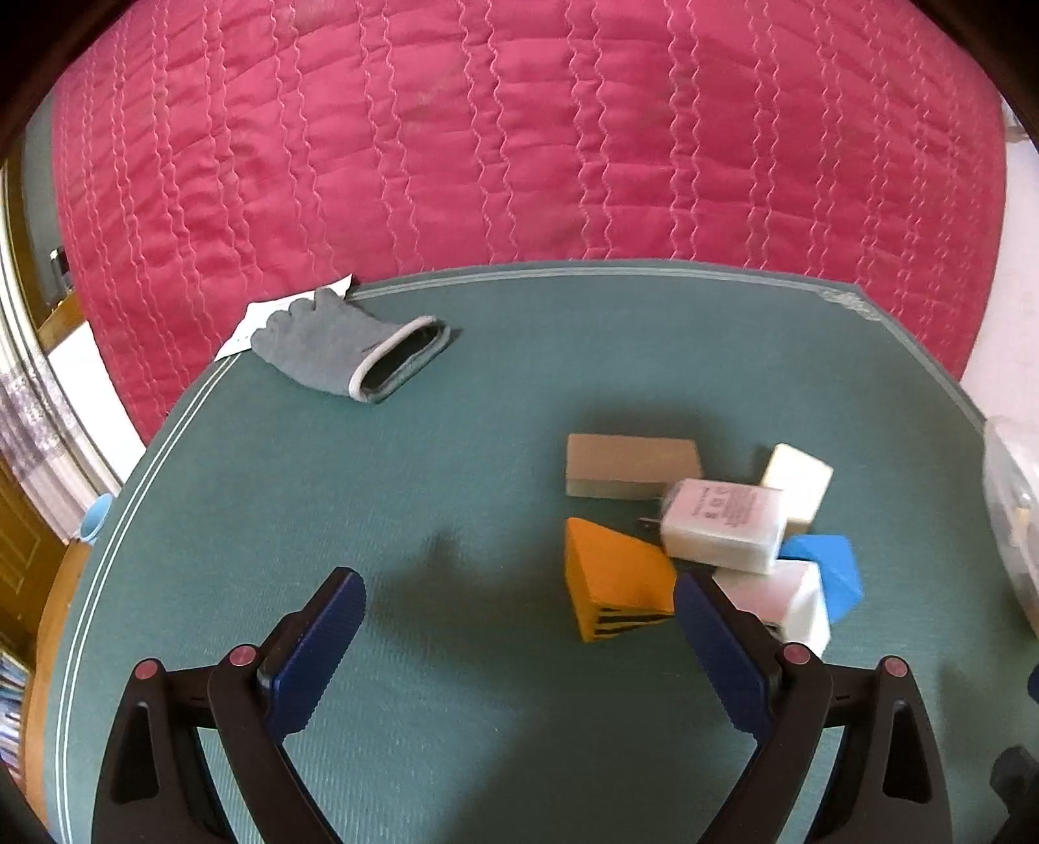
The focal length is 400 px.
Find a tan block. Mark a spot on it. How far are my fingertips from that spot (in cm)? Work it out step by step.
Where the fingertips would meet: at (521, 560), depth ≈ 13.1 cm
Tan block: at (630, 465), depth ≈ 16.8 cm
Ahead = object depth - fingertip depth = 16.8 - 13.1 = 3.7 cm
Right of the fingertips ≈ 4.7 cm
Down from the fingertips ≈ -3.1 cm
Distance = √(ahead² + right² + down²) = √(3.7² + 4.7² + (-3.1)²) = 6.7 cm
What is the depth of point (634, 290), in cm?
32.6
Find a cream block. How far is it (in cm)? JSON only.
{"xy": [796, 484], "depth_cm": 14.5}
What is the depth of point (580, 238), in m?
0.37
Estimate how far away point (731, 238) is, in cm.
36.3
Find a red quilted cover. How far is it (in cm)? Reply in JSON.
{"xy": [520, 130], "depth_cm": 29.5}
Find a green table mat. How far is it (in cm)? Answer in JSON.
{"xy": [390, 494], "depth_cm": 18.5}
